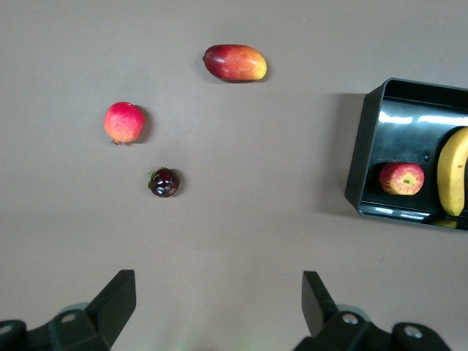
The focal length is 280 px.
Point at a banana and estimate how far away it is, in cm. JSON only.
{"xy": [455, 172], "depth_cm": 53.9}
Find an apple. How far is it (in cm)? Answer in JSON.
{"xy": [401, 178], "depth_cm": 52.7}
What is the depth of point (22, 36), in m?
0.59
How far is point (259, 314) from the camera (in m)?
0.65
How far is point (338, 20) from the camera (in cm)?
55.2
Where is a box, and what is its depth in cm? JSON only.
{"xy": [361, 161], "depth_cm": 52.9}
